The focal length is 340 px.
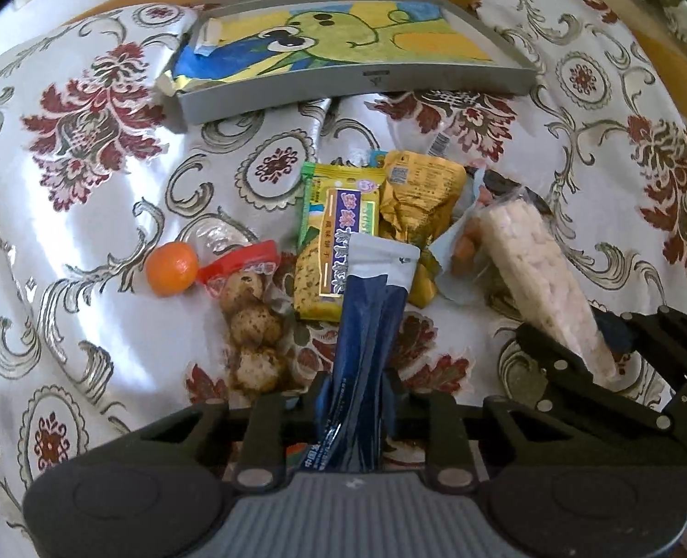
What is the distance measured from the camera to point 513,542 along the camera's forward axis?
36 millimetres

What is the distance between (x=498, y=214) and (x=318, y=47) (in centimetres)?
28.9

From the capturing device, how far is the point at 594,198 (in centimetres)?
25.3

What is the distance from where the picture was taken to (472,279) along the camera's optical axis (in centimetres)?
21.9

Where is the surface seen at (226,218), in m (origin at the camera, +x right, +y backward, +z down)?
(-0.083, -0.230, -0.044)

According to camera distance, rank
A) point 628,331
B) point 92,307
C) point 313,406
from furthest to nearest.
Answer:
point 92,307, point 628,331, point 313,406

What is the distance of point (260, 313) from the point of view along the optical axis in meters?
0.197

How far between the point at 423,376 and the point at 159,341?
0.522 feet

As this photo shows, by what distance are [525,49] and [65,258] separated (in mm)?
491

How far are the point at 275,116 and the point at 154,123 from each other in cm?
11.2

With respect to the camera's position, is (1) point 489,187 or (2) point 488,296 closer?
(2) point 488,296

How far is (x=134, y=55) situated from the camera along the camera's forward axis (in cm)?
24.4

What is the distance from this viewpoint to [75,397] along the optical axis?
15.8cm

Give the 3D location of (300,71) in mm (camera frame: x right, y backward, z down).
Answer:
(-36, -238, -168)

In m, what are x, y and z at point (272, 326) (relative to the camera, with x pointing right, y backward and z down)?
(-0.042, -0.197, 0.027)

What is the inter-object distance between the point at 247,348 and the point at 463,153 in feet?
0.747

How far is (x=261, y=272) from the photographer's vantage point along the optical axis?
21.8 centimetres

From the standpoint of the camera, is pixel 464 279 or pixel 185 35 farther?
pixel 185 35

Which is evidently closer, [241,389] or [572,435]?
[572,435]

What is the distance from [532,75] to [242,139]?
29.9 cm

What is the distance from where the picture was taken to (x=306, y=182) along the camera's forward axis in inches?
8.94

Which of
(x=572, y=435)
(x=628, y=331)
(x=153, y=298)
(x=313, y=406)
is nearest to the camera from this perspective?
(x=572, y=435)

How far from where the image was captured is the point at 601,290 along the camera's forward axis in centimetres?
20.5
